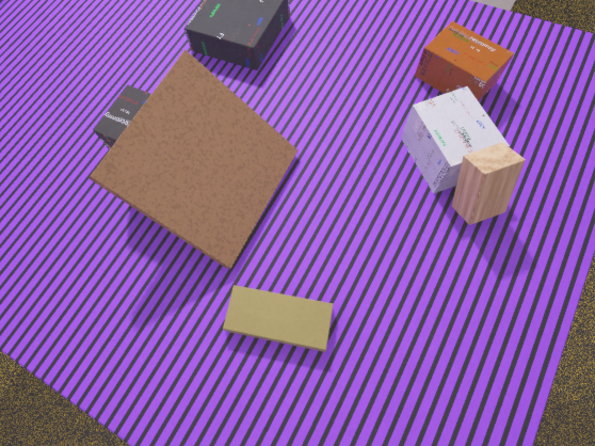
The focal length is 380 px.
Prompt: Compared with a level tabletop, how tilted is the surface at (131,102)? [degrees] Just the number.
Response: 0

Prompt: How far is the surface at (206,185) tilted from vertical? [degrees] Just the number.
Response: 52

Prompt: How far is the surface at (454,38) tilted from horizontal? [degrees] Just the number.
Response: 0

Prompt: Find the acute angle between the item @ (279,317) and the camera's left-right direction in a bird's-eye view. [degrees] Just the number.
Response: 10

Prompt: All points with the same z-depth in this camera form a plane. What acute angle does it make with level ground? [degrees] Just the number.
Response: 24

